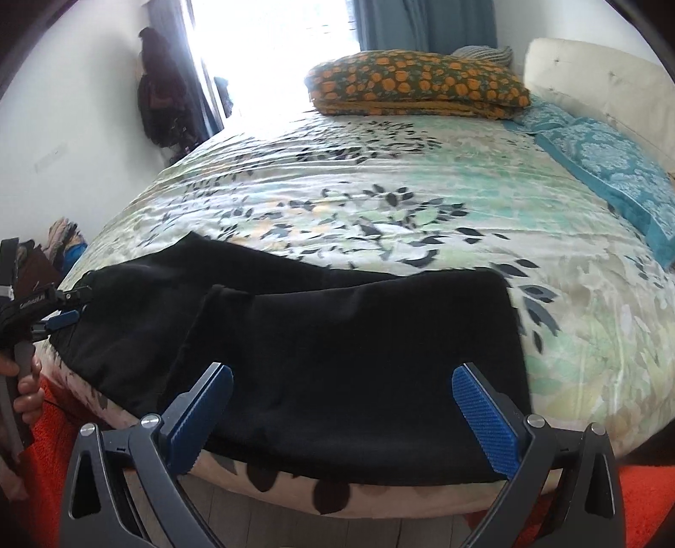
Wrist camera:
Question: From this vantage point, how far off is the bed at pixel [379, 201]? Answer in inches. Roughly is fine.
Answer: Somewhere near 15 inches.

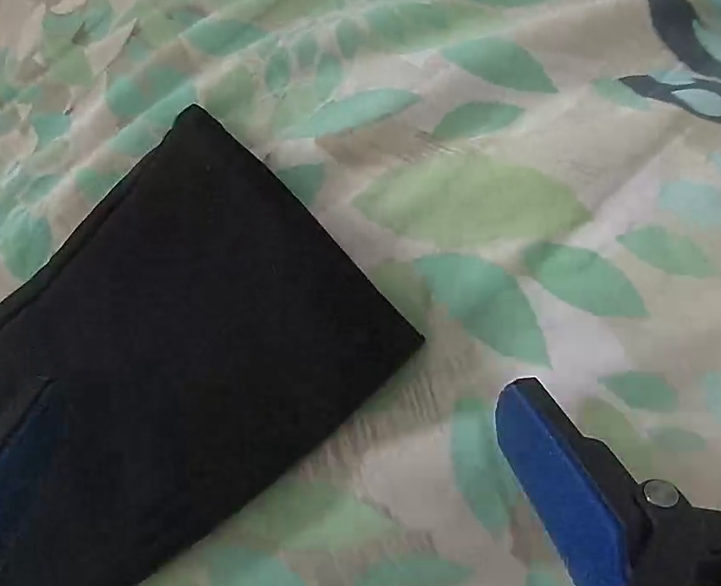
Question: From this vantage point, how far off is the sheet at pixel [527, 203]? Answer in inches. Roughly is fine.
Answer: Somewhere near 6 inches.

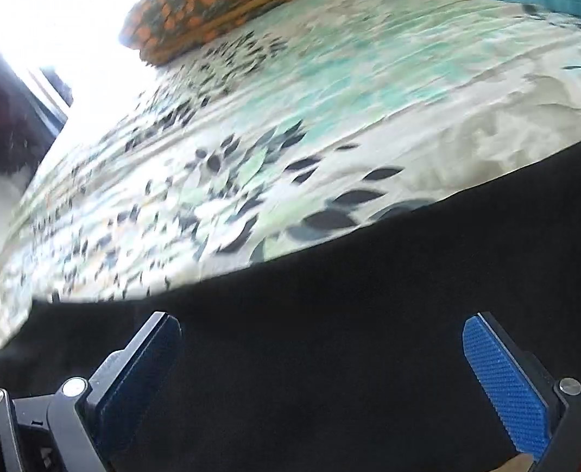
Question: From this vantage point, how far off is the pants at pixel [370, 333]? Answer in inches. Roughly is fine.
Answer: Somewhere near 7 inches.

